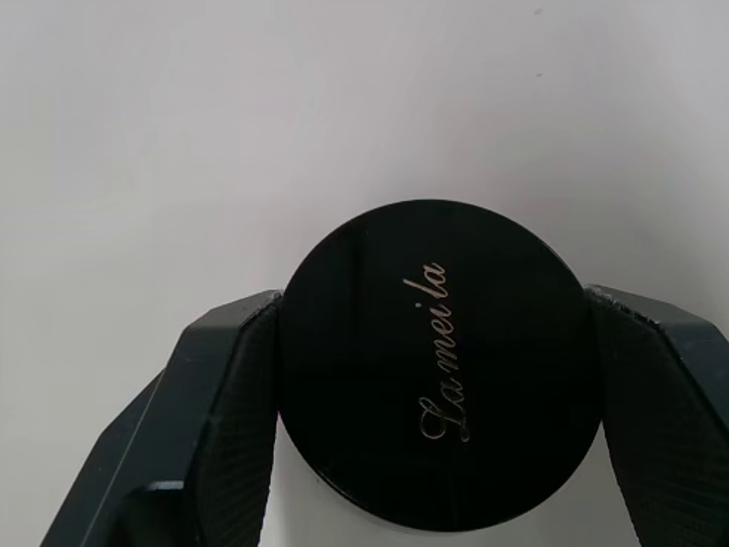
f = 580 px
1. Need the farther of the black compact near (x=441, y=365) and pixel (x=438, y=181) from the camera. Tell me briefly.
Depth comparison of the black compact near (x=441, y=365) and pixel (x=438, y=181): the farther is pixel (x=438, y=181).
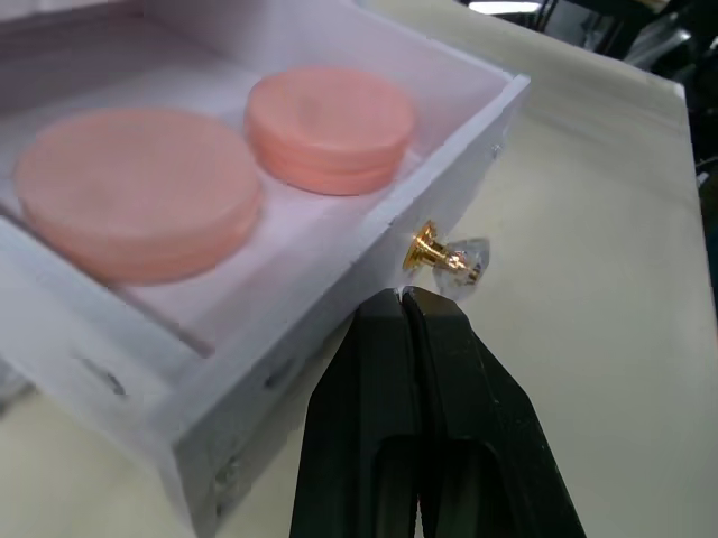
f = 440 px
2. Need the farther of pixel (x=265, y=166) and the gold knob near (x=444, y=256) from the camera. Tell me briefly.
Depth comparison of pixel (x=265, y=166) and the gold knob near (x=444, y=256): the farther is pixel (x=265, y=166).
